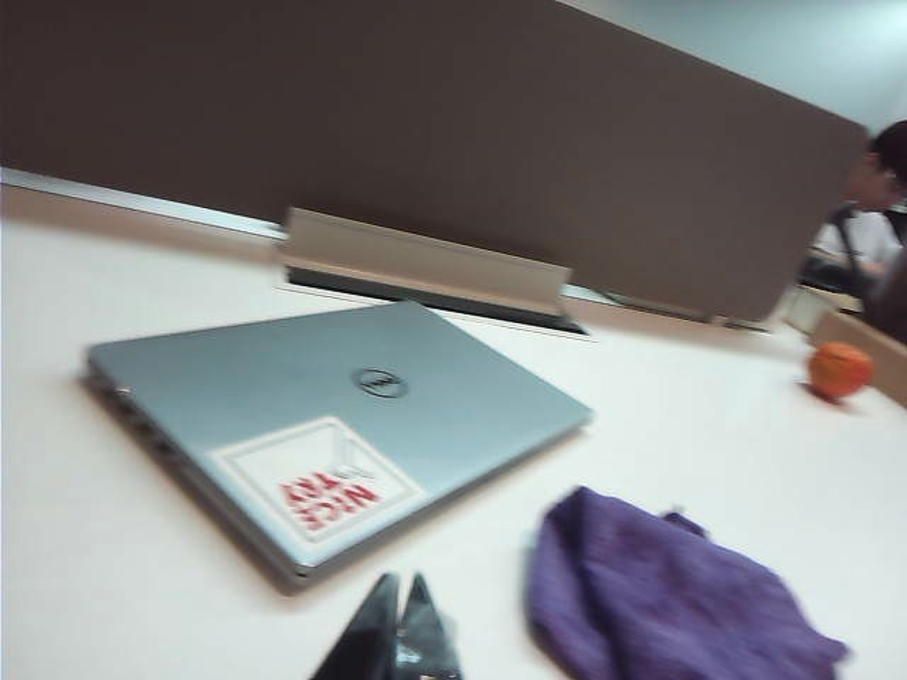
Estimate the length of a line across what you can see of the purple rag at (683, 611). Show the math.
Real span ≈ 18.1 cm
Endpoints: (531, 568), (841, 657)
Span in pixels = √((841 - 531)² + (657 - 568)²) = 323 px
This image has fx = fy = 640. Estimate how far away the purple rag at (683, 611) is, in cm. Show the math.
Distance from the camera = focal length · real span / span in pixels = 640 · 18.1 / 323 = 35.9 cm
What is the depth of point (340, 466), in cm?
38.3
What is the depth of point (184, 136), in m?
0.683
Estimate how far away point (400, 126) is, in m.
0.732
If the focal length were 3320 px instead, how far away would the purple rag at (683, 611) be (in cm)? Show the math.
Distance from the camera = focal length · real span / span in pixels = 3320 · 18.1 / 323 = 186.0 cm
